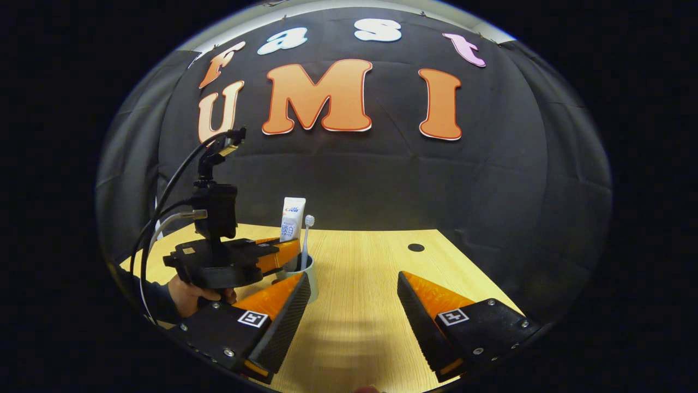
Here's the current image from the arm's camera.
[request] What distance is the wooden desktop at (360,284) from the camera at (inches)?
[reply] around 13.3 inches
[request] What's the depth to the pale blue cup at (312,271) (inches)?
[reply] around 11.2 inches
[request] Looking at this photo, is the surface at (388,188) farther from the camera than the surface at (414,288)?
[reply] yep
